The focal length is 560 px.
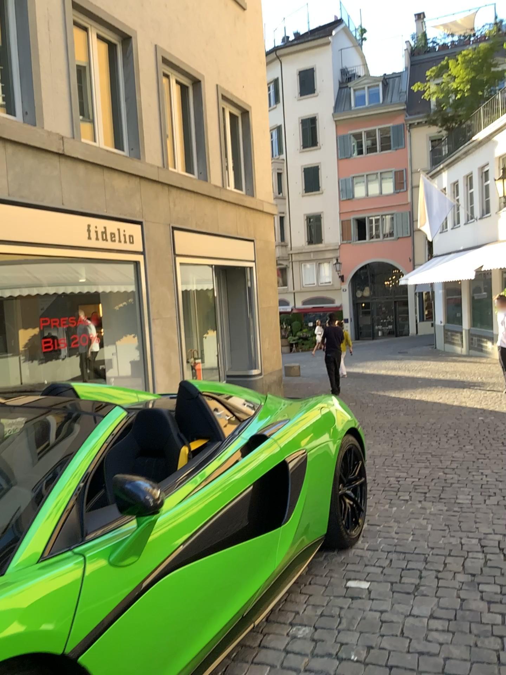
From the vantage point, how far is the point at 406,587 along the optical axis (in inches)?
111

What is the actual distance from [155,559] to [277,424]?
4.15ft

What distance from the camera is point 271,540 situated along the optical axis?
8.22ft

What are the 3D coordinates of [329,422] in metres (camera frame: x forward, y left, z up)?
(3.25, -0.45, -0.53)

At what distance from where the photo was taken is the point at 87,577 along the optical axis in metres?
1.53

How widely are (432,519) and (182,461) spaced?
2094mm

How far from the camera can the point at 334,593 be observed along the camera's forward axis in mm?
2826

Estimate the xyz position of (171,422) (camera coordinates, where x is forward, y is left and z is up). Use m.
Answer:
(2.82, 0.40, -0.46)

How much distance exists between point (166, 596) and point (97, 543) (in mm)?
364

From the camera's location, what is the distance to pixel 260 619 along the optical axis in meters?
2.59

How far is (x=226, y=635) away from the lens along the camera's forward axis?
2.23m

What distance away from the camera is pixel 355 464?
148 inches

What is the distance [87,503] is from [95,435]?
25 centimetres

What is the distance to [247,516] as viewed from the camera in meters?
2.35

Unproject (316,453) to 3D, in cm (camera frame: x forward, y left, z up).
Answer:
(296, -34, -65)

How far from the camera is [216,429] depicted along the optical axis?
8.84ft
